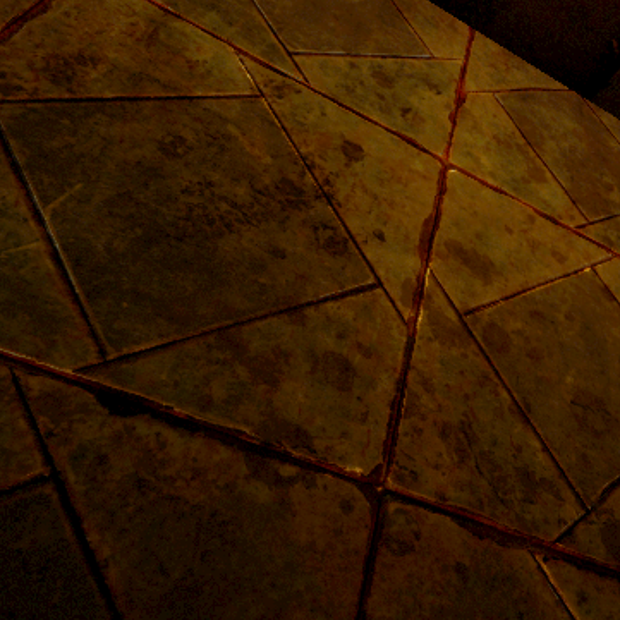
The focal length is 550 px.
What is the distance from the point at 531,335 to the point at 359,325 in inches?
21.0

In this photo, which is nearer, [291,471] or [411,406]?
[291,471]

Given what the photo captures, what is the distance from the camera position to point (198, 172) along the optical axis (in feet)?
4.52

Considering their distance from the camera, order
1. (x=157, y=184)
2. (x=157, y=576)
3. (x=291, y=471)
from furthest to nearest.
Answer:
(x=157, y=184), (x=291, y=471), (x=157, y=576)

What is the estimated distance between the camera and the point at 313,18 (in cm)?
189

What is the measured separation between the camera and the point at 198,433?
41.7 inches

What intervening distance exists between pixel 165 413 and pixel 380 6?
70.0 inches

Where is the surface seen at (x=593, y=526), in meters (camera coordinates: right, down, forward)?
(0.68, 0.52, 1.22)

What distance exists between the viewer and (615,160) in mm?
2155

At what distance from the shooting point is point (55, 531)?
92 cm

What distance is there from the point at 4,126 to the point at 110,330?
523mm

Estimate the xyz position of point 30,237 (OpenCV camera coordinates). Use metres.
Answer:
(-0.53, -0.14, 1.16)

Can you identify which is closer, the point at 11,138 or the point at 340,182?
the point at 11,138

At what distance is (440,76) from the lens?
1.99 metres

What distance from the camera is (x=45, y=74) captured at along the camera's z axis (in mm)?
1378

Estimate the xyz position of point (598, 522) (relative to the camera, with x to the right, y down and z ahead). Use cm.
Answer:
(70, 51, 123)

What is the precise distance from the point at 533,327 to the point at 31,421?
1209mm

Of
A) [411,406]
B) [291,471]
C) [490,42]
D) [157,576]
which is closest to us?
[157,576]

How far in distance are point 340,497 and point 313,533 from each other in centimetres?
9

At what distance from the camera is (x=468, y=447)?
1.22 meters

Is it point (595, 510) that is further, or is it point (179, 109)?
point (179, 109)

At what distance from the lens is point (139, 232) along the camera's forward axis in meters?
1.24

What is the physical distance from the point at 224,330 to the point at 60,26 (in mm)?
902
